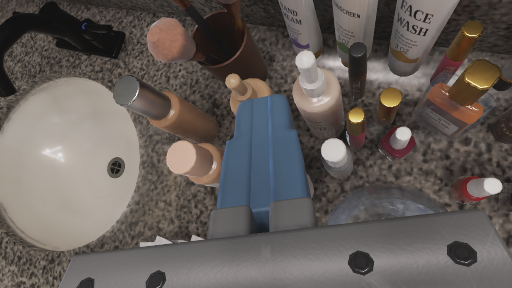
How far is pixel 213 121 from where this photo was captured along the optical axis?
1.381ft

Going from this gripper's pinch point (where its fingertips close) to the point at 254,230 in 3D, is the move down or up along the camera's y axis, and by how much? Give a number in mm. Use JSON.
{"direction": "down", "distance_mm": 28}

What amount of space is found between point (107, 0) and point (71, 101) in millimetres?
251

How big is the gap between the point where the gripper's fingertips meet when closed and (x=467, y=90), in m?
0.191

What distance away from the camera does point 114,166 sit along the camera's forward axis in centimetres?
68.0

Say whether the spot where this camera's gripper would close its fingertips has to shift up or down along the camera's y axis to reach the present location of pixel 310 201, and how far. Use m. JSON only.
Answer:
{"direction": "down", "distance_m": 0.020}

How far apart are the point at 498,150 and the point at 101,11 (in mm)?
641

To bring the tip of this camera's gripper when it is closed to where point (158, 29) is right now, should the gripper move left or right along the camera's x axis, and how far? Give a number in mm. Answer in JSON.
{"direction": "left", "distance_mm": 88}

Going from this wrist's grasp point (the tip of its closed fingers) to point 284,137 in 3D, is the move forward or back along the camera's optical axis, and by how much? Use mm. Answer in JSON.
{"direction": "back", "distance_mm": 33}

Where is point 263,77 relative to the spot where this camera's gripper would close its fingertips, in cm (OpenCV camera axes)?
(0.4, -8.6, 28.5)

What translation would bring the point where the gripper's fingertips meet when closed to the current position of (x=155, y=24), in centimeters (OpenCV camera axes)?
(-9.2, -9.6, 12.8)

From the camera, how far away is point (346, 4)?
27.8 centimetres

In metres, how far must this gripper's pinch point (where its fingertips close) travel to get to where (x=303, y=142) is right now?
0.268

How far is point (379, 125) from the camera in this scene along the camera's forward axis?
14.52 inches

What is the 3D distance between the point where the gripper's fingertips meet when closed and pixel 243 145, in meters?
0.034

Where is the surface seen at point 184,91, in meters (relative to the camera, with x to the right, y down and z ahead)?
(-0.110, -0.081, 0.467)

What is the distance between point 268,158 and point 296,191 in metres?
0.016

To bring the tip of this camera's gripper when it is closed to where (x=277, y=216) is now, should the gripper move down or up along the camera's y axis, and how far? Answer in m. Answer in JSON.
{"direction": "down", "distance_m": 0.024}

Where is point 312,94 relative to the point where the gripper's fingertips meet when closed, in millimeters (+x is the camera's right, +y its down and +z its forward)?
(42, -37, 131)

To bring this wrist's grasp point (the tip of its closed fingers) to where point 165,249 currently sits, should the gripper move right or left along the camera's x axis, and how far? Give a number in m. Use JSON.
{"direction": "left", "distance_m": 0.028}
